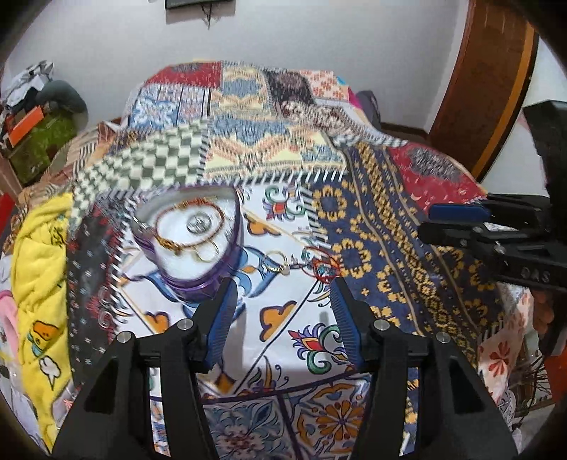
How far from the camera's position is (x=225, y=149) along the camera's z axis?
253mm

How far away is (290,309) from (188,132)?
24.6 cm

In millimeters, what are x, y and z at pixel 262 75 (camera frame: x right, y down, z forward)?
(-70, -498, 582)

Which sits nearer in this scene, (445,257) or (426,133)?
(445,257)

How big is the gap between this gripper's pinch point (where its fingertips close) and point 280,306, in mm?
39

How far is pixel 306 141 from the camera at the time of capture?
0.919 feet

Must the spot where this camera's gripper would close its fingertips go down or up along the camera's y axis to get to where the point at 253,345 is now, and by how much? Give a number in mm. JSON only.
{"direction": "down", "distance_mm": 45}

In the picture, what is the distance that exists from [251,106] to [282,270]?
1.643 ft

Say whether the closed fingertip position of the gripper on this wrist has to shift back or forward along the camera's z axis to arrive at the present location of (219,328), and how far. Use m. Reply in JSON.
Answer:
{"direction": "back", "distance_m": 0.049}

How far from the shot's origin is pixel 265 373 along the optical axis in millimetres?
118

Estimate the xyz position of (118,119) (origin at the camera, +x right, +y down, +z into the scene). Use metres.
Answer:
(-0.691, -0.456, 0.626)

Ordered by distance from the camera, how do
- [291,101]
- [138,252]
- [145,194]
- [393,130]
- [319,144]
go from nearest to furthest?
1. [138,252]
2. [145,194]
3. [319,144]
4. [291,101]
5. [393,130]

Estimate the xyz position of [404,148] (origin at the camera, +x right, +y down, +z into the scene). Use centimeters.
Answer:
(21.8, -14.5, 33.2)

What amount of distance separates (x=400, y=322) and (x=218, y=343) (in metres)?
0.153

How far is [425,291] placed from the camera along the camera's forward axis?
18.3cm

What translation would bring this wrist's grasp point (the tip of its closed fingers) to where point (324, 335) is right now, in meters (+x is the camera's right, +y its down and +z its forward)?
(0.030, 0.046, 0.017)

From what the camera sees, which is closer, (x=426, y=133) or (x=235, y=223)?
(x=235, y=223)

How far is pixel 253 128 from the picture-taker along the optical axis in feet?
0.900

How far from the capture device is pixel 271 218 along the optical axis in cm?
21.8

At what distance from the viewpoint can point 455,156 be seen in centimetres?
145.1

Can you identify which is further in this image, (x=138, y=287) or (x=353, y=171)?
(x=353, y=171)

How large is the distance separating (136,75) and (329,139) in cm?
143.9

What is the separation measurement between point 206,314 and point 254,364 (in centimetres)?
6.7

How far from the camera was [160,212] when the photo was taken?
0.554 ft

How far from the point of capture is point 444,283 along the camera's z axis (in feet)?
0.592

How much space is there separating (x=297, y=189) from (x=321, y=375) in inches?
7.28

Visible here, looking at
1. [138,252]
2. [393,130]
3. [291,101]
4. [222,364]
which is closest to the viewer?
[222,364]
